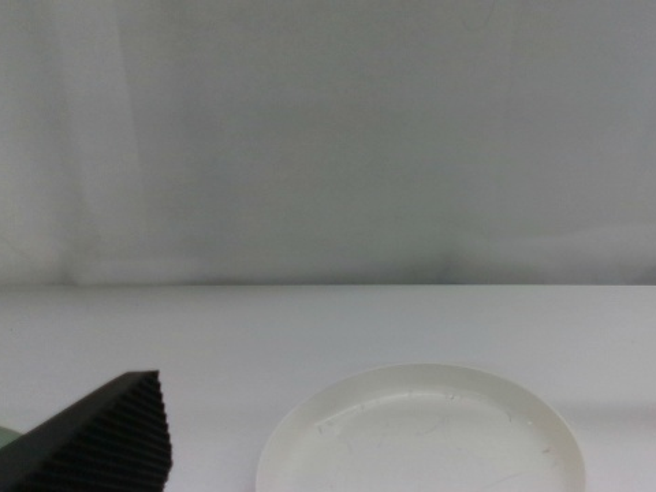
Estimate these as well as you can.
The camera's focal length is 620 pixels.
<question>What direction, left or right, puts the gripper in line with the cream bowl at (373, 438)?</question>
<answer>left</answer>
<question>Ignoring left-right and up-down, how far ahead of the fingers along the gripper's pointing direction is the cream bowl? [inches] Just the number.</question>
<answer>8.9</answer>
